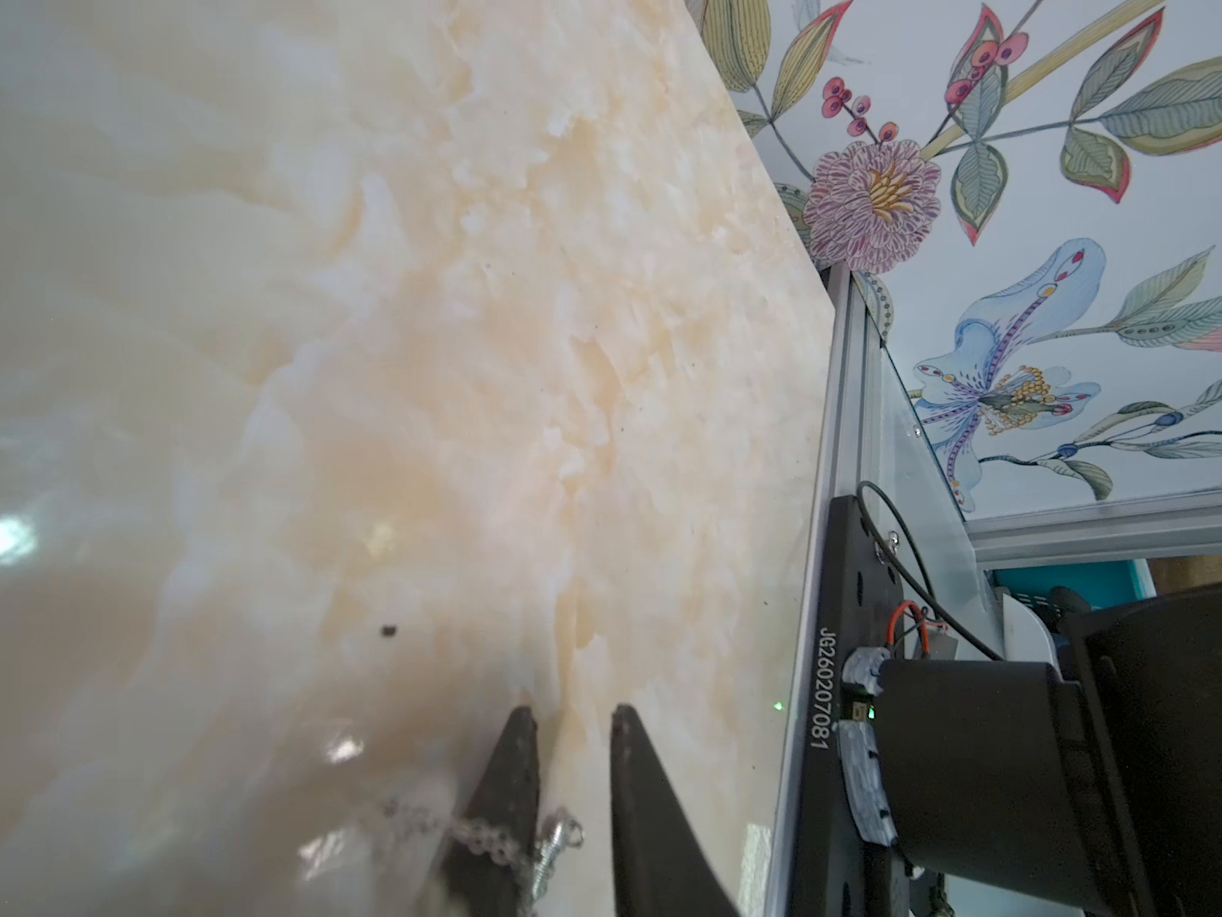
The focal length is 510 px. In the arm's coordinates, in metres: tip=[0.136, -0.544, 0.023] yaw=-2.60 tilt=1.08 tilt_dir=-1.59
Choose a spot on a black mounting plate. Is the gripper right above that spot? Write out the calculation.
Black mounting plate: pixel (831, 620)
Spot straight below the gripper: (534, 731)
Gap right in the image ≈ 0.150 m
Gap up in the image ≈ 0.026 m
Image right, in the arm's axes = (cos(yaw), sin(yaw)) = (cos(-2.60), sin(-2.60)) = (-0.857, -0.516)
Image up, in the arm's axes = (-sin(yaw), cos(yaw)) = (0.516, -0.857)
Move = gap right × image right + gap up × image up = 0.150 × (-0.857, -0.516) + 0.026 × (0.516, -0.857) = (-0.115, -0.100) m
Target = tip + move = (0.136, -0.544) + (-0.115, -0.100) = (0.021, -0.644) m
Distance to move = √((-0.115)² + (-0.100)²) = 0.152 m
Lined up (within 0.02 m)? 0.152 ≥ 0.02, so no
